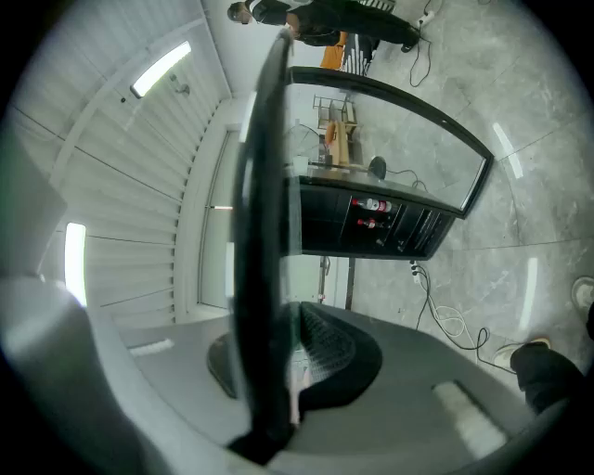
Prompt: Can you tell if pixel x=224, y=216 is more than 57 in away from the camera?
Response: yes

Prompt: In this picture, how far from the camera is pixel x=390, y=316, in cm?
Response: It's 105 cm away.

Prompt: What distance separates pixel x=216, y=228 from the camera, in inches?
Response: 87 in.

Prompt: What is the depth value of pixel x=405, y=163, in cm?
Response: Around 101 cm.

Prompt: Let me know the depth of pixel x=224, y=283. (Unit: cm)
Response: The camera is 211 cm from pixel x=224, y=283.

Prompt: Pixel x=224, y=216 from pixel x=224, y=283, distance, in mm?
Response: approx 1142 mm

